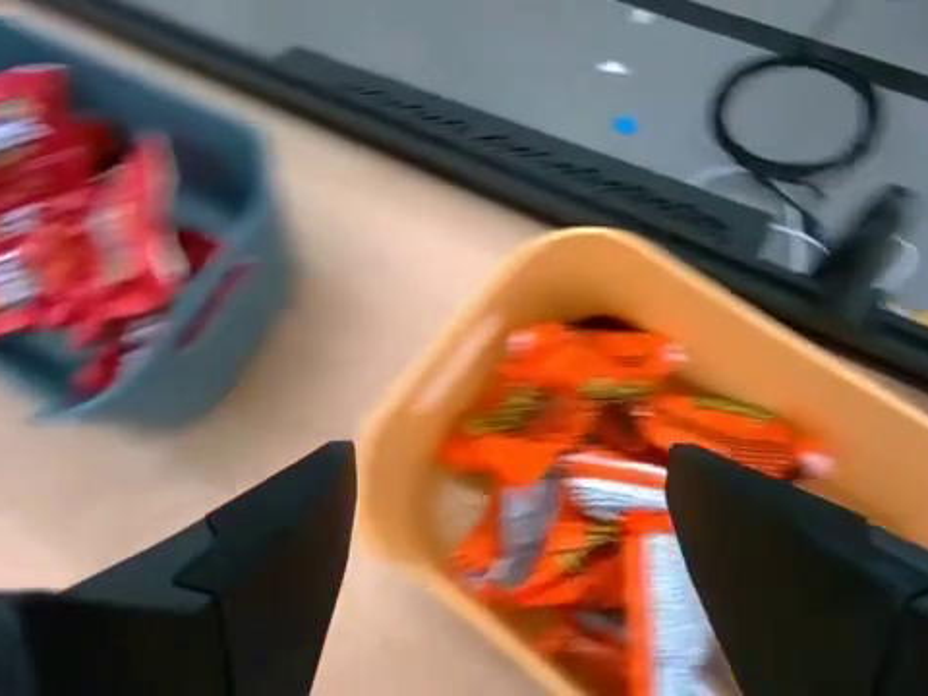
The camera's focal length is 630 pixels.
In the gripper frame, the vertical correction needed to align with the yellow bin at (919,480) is 0.061 meters down.
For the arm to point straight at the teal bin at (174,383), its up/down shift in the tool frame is 0.047 meters down.
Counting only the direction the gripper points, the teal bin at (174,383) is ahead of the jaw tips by 0.139 meters.
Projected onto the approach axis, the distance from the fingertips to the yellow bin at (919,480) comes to 0.089 meters.
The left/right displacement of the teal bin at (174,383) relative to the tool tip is 0.127 meters left.
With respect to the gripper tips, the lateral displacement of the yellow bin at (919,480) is 0.149 meters right.
